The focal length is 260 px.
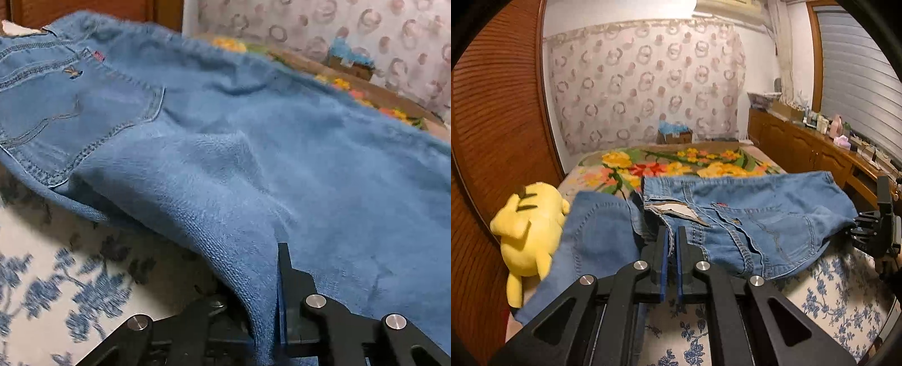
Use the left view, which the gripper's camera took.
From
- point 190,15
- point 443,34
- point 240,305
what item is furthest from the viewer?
point 190,15

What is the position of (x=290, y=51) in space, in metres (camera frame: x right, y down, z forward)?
(0.440, -0.963, 1.714)

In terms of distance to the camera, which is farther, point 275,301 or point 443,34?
point 443,34

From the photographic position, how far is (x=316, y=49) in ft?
5.29

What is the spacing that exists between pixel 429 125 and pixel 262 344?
1.25m

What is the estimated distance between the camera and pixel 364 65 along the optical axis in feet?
4.49

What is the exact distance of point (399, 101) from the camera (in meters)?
1.01

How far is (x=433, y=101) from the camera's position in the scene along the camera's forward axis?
1.32 meters

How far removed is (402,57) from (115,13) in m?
1.68

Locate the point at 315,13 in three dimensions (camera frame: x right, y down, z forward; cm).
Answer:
(55.9, -115.5, 145.5)

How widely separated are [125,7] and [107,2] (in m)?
0.11

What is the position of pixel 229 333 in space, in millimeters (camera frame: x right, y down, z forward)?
(0, 42, 67)

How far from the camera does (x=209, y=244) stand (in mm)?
85

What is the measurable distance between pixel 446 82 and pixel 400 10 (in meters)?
0.57

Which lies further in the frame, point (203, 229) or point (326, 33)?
point (326, 33)

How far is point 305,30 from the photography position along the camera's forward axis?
157.2 cm

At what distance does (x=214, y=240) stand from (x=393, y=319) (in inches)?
2.41

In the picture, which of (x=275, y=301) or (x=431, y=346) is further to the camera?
(x=275, y=301)

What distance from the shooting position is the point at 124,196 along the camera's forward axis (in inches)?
3.93

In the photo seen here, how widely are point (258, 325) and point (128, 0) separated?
4.207 feet

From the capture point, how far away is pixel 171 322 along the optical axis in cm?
6.8

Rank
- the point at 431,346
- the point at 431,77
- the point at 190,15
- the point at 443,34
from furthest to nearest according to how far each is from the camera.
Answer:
the point at 190,15
the point at 431,77
the point at 443,34
the point at 431,346

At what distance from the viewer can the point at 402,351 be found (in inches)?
1.74
